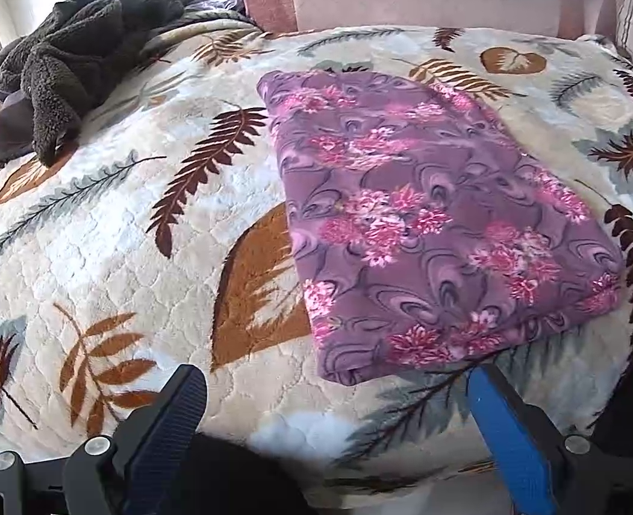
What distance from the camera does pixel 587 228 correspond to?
20.1 centimetres

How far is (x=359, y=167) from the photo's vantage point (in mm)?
238

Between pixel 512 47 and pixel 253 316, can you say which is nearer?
pixel 253 316

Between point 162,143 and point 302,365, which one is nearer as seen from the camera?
point 302,365

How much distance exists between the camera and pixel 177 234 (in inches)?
10.19

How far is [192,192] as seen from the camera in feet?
0.937

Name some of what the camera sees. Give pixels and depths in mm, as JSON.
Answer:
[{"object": "leaf-patterned blanket", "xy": [114, 246], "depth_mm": 259}, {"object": "dark grey fleece garment", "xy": [77, 53], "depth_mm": 409}]

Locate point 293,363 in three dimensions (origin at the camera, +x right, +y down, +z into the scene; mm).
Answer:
(-13, 58, 196)

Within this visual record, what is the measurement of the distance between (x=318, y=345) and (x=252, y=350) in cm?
5.0

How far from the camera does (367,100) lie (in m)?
0.309

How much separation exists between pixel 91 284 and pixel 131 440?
0.691 ft

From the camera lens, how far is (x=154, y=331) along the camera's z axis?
0.213 meters

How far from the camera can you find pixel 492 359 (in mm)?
191

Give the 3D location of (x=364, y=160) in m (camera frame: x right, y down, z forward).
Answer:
(0.032, -0.066, 0.243)

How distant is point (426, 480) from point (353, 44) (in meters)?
0.568

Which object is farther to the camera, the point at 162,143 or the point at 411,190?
the point at 162,143

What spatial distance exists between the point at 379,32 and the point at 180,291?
564 millimetres

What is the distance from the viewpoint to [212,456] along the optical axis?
0.169m
